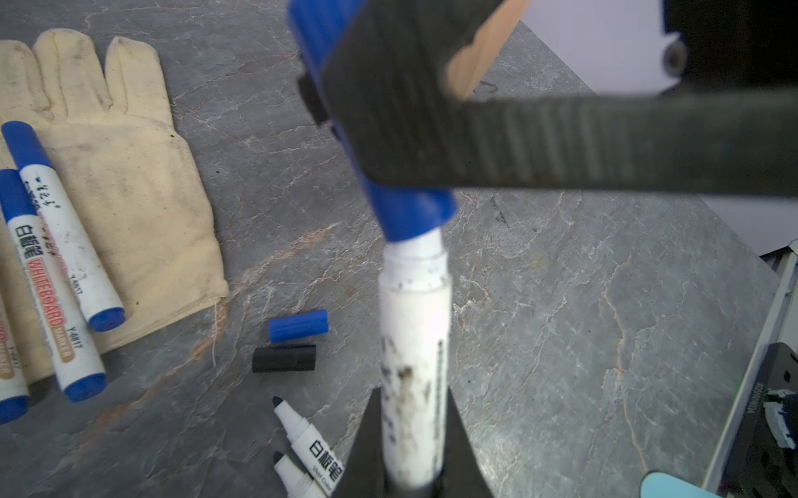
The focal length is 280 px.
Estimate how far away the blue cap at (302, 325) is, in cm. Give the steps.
Physical span ≈ 3.4 cm
Edge pixels: (269, 332), (327, 321)
Apparent span = sqrt((327 - 269)^2 + (332 - 321)^2) = 59 px
Distance = focal length * physical span / apparent span = 280 * 3.4 / 59 = 16.1 cm
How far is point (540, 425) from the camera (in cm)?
19.8
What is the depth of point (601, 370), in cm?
23.2
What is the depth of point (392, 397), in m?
0.054
